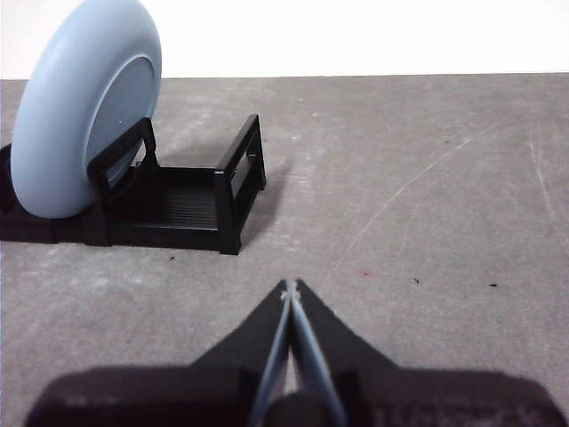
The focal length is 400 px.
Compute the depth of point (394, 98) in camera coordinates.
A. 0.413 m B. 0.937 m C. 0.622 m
C
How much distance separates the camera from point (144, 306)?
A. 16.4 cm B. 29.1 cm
B
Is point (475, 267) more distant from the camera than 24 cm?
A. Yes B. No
A
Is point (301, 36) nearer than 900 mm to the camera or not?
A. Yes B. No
A
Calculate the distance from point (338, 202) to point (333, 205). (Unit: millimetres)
6 mm.
